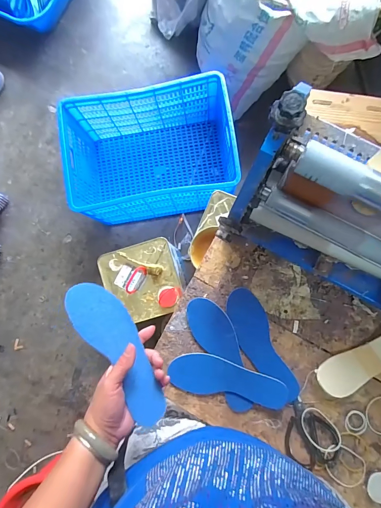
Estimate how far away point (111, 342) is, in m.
0.44
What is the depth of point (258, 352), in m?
0.59
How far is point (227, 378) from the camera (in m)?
0.58
